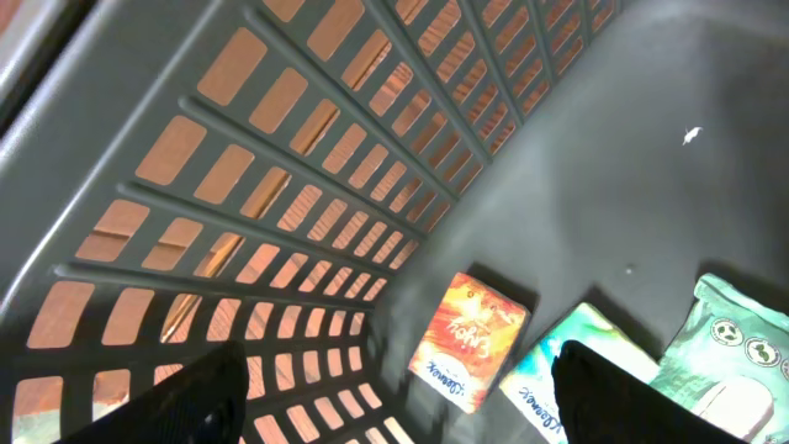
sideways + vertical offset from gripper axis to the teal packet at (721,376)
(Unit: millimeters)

161 mm right / 82 mm down

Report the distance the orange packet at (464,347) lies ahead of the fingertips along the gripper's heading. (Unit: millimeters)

122 mm

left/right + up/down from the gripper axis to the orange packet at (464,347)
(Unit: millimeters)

43 mm right / 110 mm down

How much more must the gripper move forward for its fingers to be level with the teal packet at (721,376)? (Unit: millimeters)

72 mm

